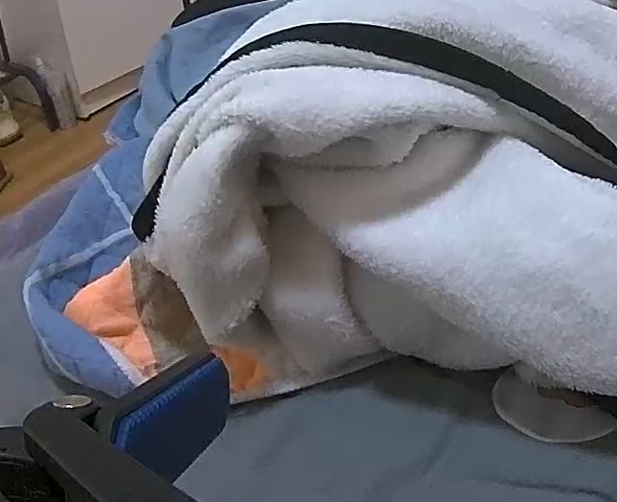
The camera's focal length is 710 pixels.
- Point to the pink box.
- I can't find the pink box in this picture.
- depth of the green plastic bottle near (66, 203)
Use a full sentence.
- I don't see a green plastic bottle.
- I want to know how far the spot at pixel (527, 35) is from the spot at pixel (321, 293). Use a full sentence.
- The spot at pixel (321, 293) lies at a distance from the spot at pixel (527, 35) of about 153 mm.
